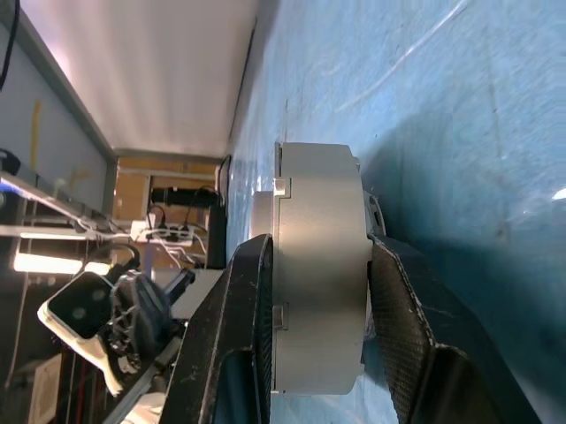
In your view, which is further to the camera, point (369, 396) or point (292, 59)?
point (292, 59)

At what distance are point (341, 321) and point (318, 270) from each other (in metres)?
0.02

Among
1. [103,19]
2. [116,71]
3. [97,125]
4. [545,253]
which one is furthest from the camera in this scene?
[97,125]

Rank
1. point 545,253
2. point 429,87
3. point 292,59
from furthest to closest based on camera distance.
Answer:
1. point 292,59
2. point 429,87
3. point 545,253

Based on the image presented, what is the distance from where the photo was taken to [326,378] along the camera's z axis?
0.10m

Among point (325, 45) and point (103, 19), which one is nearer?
point (325, 45)

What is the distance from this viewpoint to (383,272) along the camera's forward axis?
0.08m

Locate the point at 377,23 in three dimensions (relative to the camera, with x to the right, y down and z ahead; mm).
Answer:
(45, -86, 158)

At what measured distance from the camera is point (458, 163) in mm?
101

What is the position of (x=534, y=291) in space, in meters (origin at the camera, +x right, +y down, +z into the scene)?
(0.055, 0.017, 0.075)

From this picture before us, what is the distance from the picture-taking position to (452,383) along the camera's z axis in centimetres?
5.9

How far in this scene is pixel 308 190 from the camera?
0.320 ft

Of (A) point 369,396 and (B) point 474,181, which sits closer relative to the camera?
(B) point 474,181

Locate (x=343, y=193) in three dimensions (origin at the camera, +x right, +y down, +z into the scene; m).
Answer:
(0.018, -0.005, 0.097)

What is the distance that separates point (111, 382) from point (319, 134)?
21.4 cm

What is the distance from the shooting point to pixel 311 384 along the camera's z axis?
3.98 inches

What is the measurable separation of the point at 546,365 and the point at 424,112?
0.08m

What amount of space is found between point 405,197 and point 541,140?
52 mm

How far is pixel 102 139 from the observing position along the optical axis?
3.449ft

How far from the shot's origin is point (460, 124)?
0.333 ft

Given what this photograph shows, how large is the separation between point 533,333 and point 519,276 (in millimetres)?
12

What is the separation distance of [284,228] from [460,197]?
0.05 meters

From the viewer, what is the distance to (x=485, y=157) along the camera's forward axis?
0.09m
